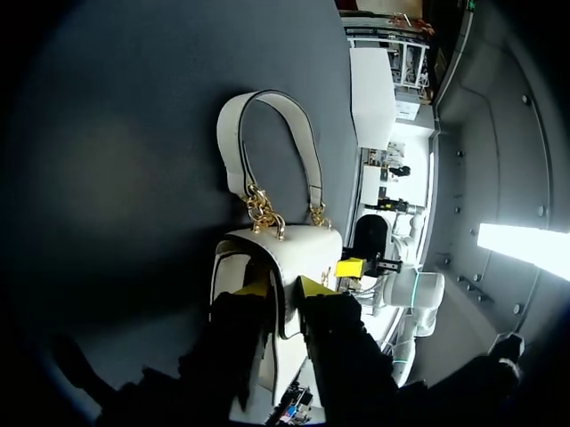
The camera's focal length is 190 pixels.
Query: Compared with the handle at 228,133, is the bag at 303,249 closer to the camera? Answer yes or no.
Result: No.
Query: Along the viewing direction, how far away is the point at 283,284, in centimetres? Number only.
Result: 9.4
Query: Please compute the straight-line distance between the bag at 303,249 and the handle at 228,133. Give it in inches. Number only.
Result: 3.5
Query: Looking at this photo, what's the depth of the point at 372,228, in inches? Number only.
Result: 13.2
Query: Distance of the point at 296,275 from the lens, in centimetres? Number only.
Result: 10.9
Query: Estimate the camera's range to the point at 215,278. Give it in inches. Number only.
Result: 4.2
